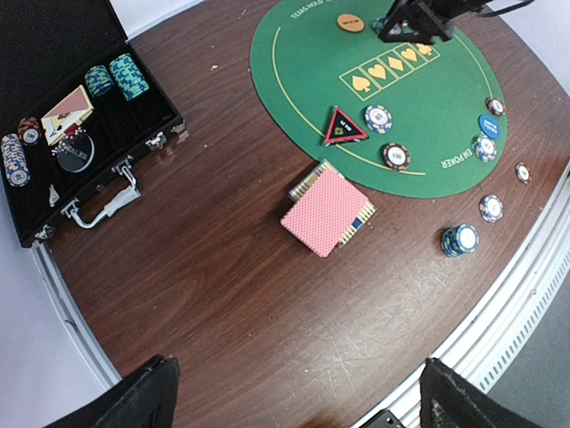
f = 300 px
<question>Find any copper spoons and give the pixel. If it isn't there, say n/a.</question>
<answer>n/a</answer>
<question>Give a pixel on a blue disc, and its distance along the optical axis in inches. If it isn't there, say n/a.</question>
<answer><488, 125>, 17.0 inches</answer>
<question>Point to the triangular marker. If it isn't there, say n/a.</question>
<answer><345, 127></answer>
<question>What distance separates the counter near <223, 294> from the camera (inches)? If it isn't there, say n/a.</question>
<answer>13.7 inches.</answer>
